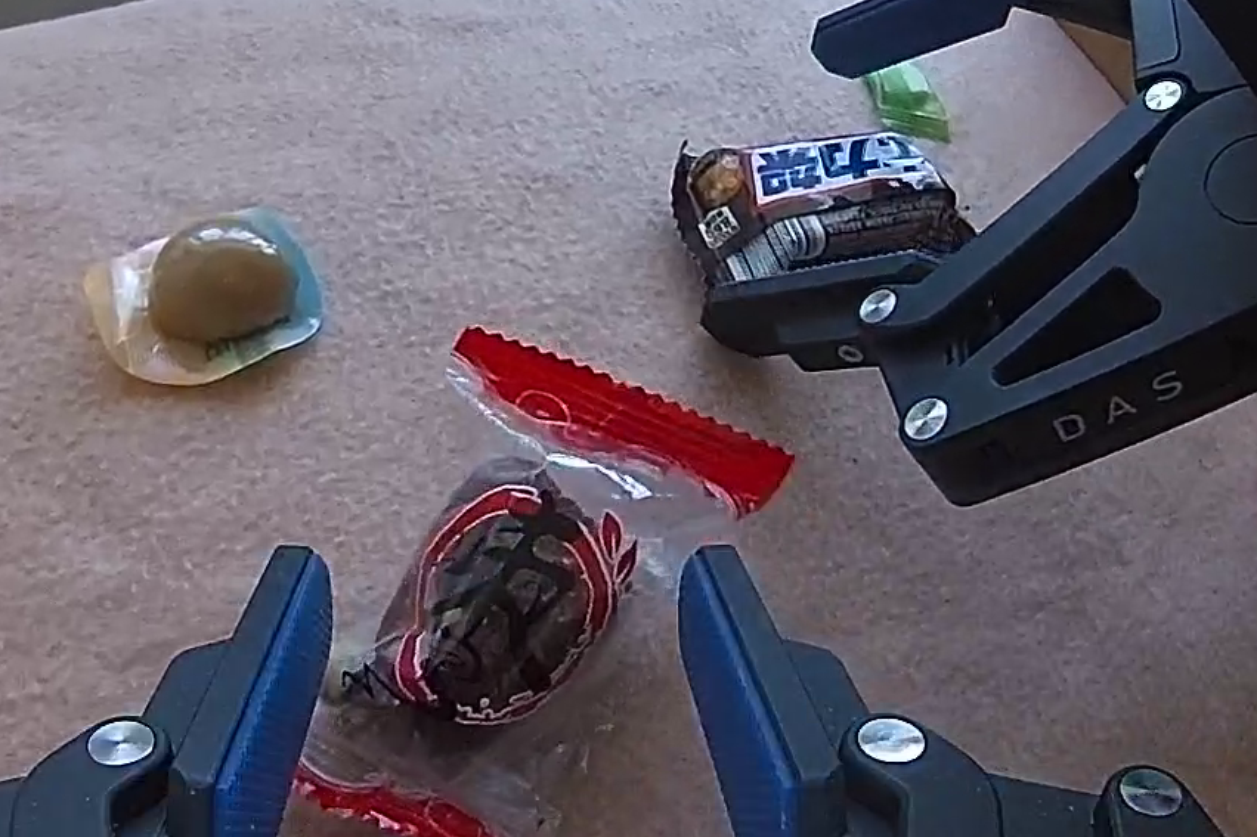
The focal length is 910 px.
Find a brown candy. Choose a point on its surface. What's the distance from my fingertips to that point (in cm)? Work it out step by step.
Where the fingertips would meet: at (504, 571), depth ≈ 13.1 cm
Brown candy: at (223, 282), depth ≈ 16.3 cm
Ahead = object depth - fingertip depth = 16.3 - 13.1 = 3.2 cm
Right of the fingertips ≈ -5.2 cm
Down from the fingertips ≈ -4.4 cm
Distance = √(ahead² + right² + down²) = √(3.2² + (-5.2)² + (-4.4)²) = 7.5 cm
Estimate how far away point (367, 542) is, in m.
0.151
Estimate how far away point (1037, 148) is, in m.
0.250
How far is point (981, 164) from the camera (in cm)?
23.9
